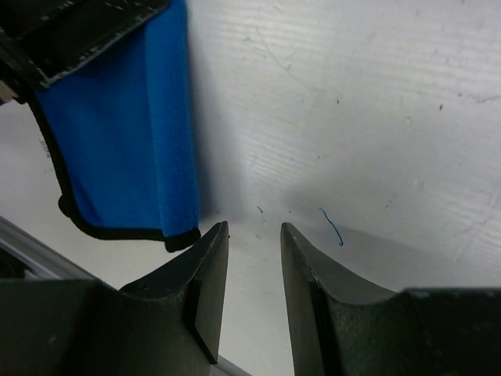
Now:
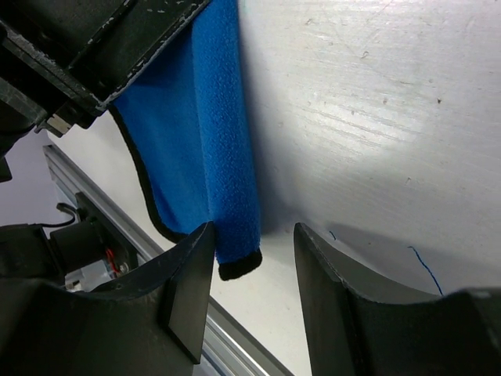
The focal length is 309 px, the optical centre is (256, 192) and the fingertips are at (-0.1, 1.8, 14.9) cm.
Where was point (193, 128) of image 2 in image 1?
[134, 120]
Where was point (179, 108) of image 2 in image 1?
[118, 100]
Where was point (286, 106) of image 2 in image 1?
[225, 104]
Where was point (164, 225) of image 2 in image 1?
[84, 220]
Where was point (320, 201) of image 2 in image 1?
[252, 180]
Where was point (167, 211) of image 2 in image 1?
[88, 205]
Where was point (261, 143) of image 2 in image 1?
[200, 134]
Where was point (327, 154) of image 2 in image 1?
[257, 142]
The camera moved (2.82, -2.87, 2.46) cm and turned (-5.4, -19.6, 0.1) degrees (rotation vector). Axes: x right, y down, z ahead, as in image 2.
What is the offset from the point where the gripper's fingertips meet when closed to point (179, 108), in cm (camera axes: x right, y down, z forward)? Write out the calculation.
In image 1: (118, 100)
Lens distortion: small
Corrected for the turn = (118, 100) rotated by (5.4, 19.6, -0.1) degrees = (229, 77)
Disparity in x = 229 - 179 = 50 px
Pixels from centre = 229 - 256 = -27 px
Depth = (focal length × move right - pixels from centre × move ahead) / disparity = (309 × 2.82 - (-27) × 2.46) / 50 = (871.38 - (-66.42)) / 50 = 937.8 / 50 = 18.8 cm
Right of the camera = (x - centre x) × depth / focal length = (179 - 256) × 18.8 / 309 = -4.7 cm
Down from the camera = (y - centre y) × depth / focal length = (108 - 192) × 18.8 / 309 = -5.1 cm
From the fingertips = (right, down, depth) - fingertips = (-4.7, -5.1, 18.8) - (-0.1, 1.8, 14.9) = (-4.6, -6.9, 3.9) cm
Would the fingertips close on that exact spot? no
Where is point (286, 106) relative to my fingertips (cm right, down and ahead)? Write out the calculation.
In image 1: (225, 104)
Lens distortion: small
Corrected for the turn = (225, 104) rotated by (5.4, 19.6, -0.1) degrees = (333, 69)
Disparity in x = 333 - 286 = 47 px
Pixels from centre = 333 - 256 = 77 px
Depth = (focal length × move right - pixels from centre × move ahead) / disparity = (309 × 2.82 - 77 × 2.46) / 47 = (871.38 - 189.42) / 47 = 681.96 / 47 = 14.5 cm
Right of the camera = (x - centre x) × depth / focal length = (286 - 256) × 14.5 / 309 = 1.4 cm
Down from the camera = (y - centre y) × depth / focal length = (106 - 192) × 14.5 / 309 = -4.0 cm
From the fingertips = (right, down, depth) - fingertips = (1.4, -4.0, 14.5) - (-0.1, 1.8, 14.9) = (1.5, -5.8, -0.4) cm
Would the fingertips close on that exact spot? no
